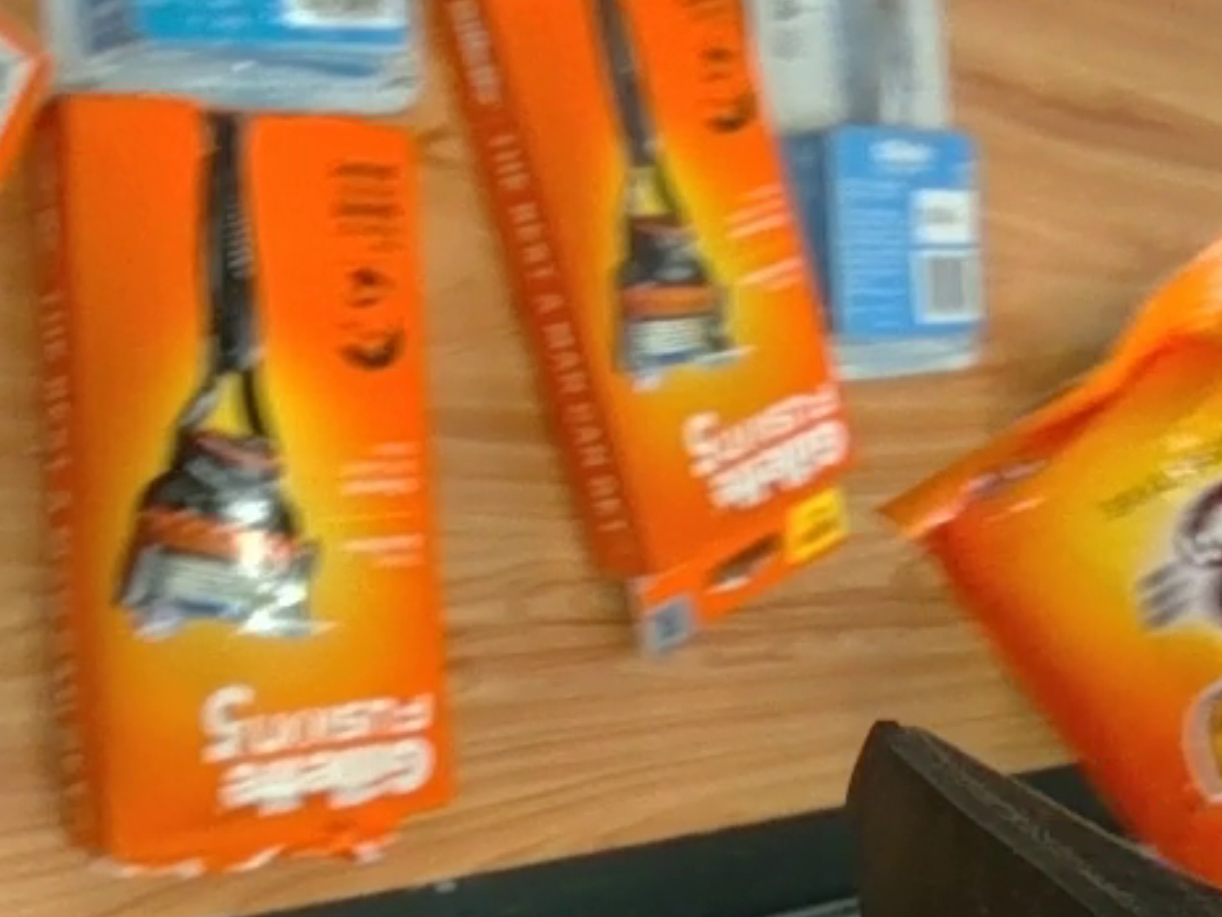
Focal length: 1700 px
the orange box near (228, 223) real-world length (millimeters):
179
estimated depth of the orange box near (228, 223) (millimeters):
403
